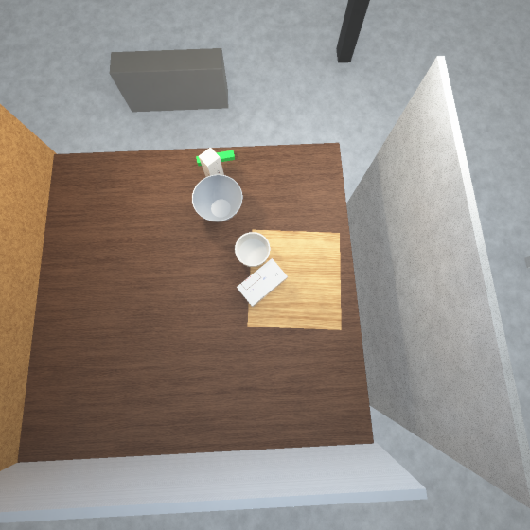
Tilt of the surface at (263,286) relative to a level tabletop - 0 degrees
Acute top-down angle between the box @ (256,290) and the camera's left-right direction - 40 degrees
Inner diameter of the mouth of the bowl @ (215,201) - 16.6 centimeters
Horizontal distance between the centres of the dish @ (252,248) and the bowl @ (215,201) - 20.7 centimeters
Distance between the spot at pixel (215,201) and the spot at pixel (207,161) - 15.4 centimeters
